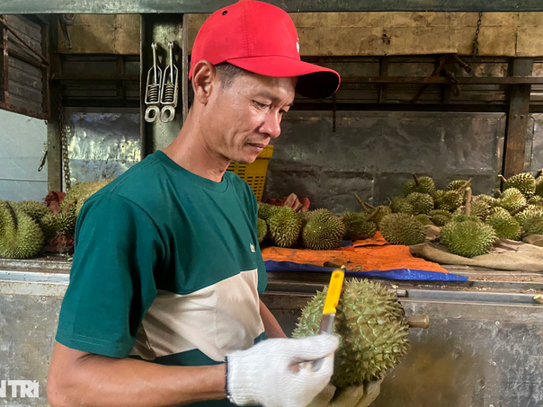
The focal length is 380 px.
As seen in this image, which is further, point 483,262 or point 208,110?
point 483,262

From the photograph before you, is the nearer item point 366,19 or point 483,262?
point 483,262

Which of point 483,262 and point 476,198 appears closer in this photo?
point 483,262

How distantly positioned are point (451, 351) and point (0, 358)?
250 centimetres

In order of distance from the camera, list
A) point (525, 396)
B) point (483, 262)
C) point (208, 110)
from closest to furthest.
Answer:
point (208, 110) < point (525, 396) < point (483, 262)

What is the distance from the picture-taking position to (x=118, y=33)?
6322 mm

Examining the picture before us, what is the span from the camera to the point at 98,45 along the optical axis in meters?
6.37

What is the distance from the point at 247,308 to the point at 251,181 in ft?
10.4

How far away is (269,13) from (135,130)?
233 inches

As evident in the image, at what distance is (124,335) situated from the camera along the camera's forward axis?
912 millimetres

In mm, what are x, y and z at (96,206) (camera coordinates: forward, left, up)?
(985, 463, -7)

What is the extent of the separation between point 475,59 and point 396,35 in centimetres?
136

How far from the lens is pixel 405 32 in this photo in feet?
19.9

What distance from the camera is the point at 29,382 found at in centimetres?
212

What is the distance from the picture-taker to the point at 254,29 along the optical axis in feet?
3.81

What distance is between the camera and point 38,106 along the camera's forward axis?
6310 millimetres

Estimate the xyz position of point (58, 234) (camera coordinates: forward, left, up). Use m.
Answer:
(2.65, 1.52, -0.22)

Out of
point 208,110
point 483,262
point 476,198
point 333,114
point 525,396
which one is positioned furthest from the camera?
point 333,114

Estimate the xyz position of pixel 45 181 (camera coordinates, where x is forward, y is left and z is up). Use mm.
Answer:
(6992, 4266, 407)

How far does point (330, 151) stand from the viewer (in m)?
6.43

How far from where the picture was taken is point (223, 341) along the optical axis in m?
1.18

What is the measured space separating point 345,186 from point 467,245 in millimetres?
3640

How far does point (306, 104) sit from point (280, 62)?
5384mm
